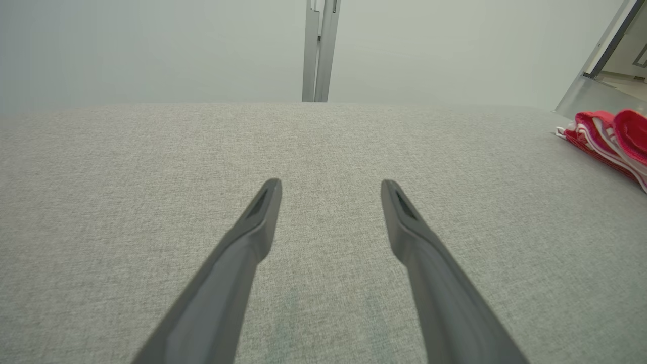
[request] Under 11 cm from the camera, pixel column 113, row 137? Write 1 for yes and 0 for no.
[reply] 0
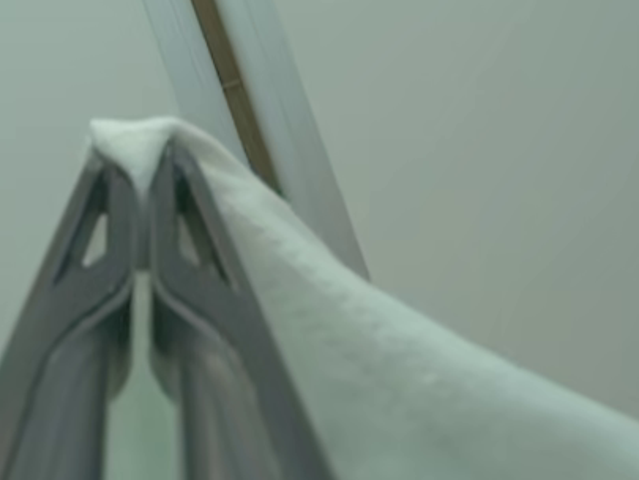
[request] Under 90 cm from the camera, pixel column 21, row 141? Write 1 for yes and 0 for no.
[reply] 1
